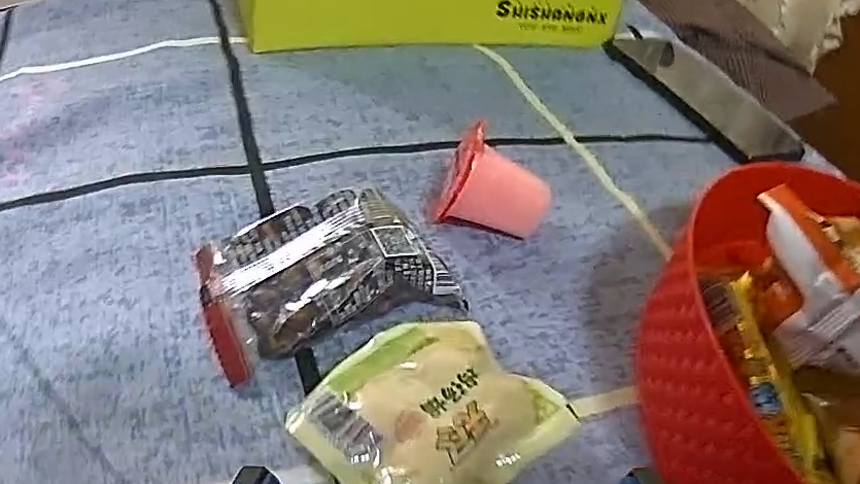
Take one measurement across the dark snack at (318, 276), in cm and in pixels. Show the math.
Real span: about 8.3 cm
Edge pixels: (204, 315), (423, 242)
Apparent span = sqrt((423 - 204)^2 + (315 - 242)^2) = 231 px
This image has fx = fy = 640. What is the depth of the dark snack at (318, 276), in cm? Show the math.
Depth = focal length * real span / apparent span = 640 * 8.3 / 231 = 23.0 cm
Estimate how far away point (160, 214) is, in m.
0.25
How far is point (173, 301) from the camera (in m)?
0.22
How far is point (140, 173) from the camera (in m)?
0.26
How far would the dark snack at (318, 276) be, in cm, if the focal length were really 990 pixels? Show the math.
Depth = focal length * real span / apparent span = 990 * 8.3 / 231 = 35.6 cm
